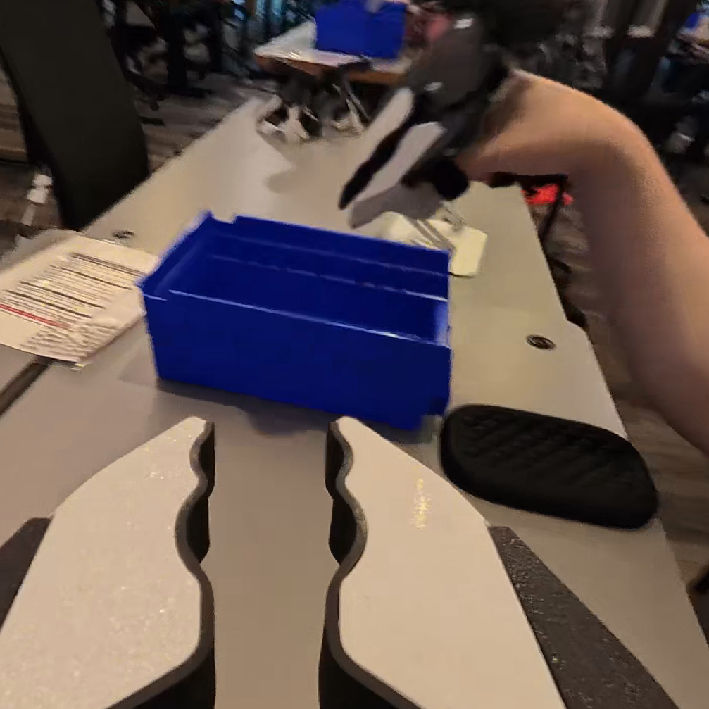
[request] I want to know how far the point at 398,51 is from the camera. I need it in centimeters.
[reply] 200.2 cm
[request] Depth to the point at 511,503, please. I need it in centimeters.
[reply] 48.9 cm
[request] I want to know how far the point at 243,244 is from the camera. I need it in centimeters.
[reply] 68.4 cm
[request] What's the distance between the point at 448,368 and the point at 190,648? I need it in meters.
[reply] 0.451 m
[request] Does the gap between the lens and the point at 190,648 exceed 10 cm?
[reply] Nope
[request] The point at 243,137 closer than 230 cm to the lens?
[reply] Yep
